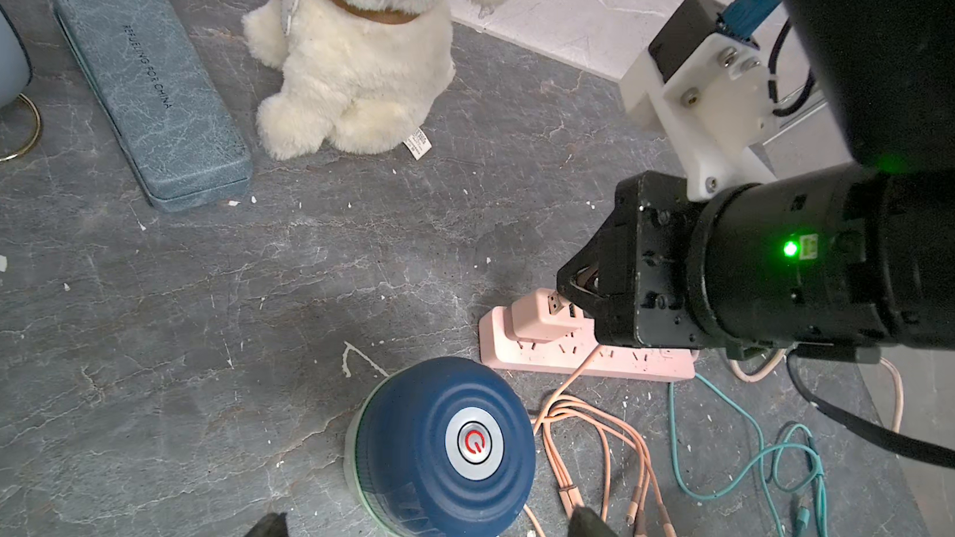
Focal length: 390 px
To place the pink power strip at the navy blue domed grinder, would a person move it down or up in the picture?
Down.
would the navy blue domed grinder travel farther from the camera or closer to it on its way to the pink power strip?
Farther.
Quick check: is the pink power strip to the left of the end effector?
No.
